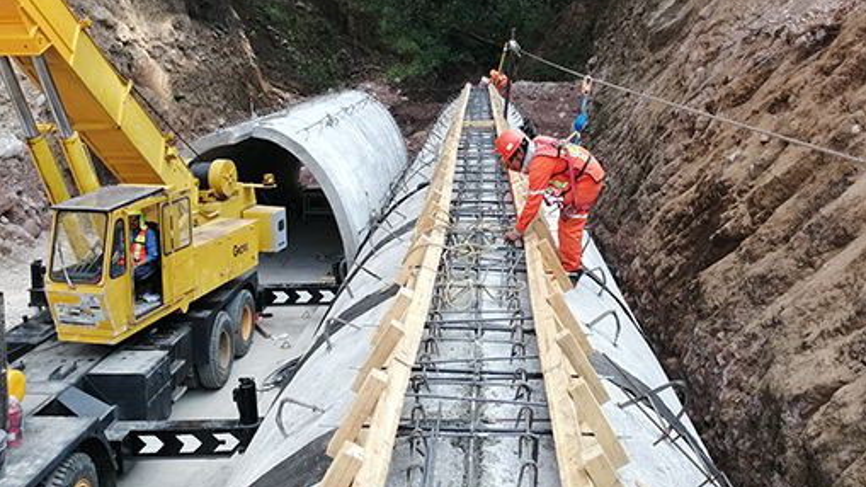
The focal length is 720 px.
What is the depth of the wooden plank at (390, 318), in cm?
455.1
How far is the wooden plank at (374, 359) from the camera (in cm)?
400.0
